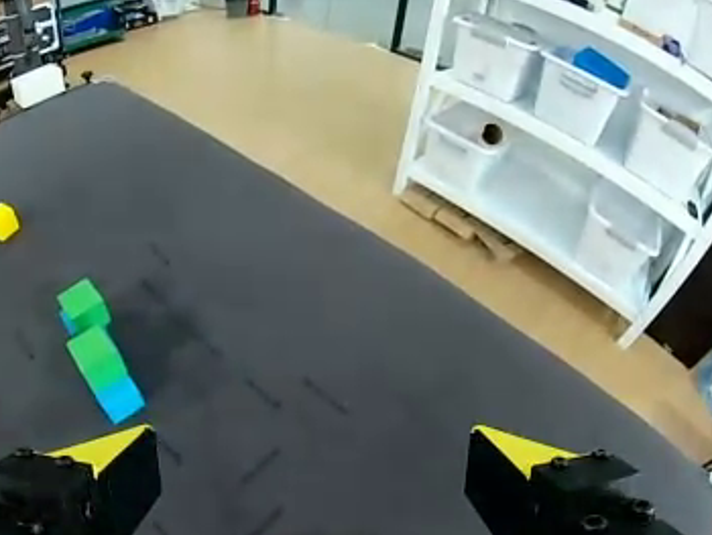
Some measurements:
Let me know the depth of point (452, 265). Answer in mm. Maybe 1547 millimeters.
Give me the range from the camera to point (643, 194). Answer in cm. Looks like 110.4 centimeters.
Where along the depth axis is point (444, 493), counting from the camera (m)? Close to 0.279 meters.
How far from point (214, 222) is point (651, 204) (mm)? I'd say 1269 millimeters.
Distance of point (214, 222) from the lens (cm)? It's 44.6 centimeters away.
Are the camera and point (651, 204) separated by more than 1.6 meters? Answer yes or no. no
